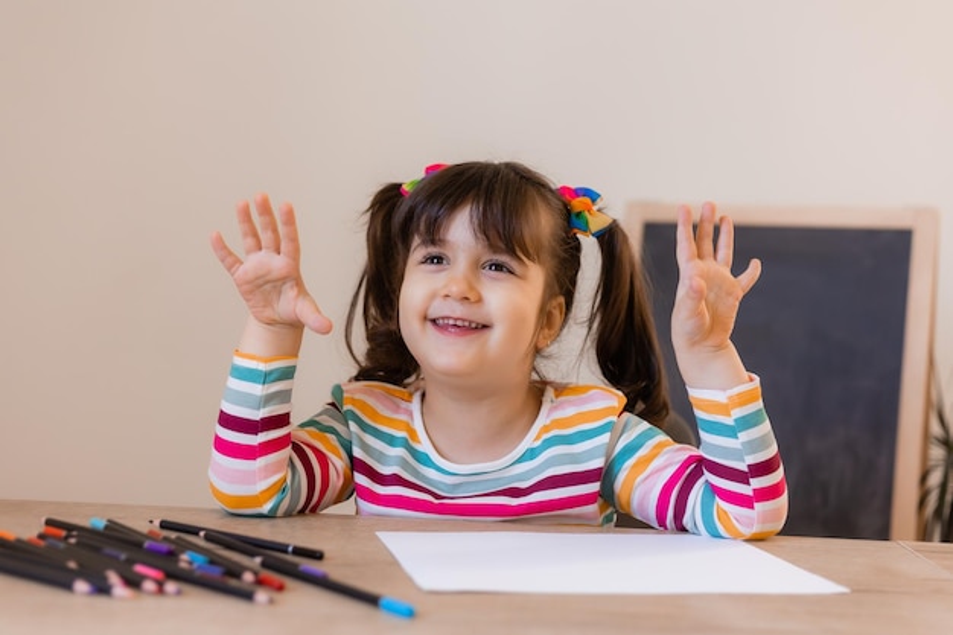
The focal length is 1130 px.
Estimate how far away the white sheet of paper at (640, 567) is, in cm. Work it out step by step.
Opposite edges: (403, 570), (822, 576)
Real size parallel to the image plane ~ 31.5 cm
Size in the image = sqrt((822 - 403)**2 + (576 - 570)**2) = 419 px
Depth = focal length * real size / size in the image = 1130 * 31.5 / 419 = 85.0 cm
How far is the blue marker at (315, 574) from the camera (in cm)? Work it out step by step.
Opposite edges: (199, 535), (415, 615)
Real size parallel to the image plane ~ 15.0 cm
Size in the image = sqrt((415 - 199)**2 + (615 - 535)**2) = 230 px
Depth = focal length * real size / size in the image = 1130 * 15.0 / 230 = 73.7 cm
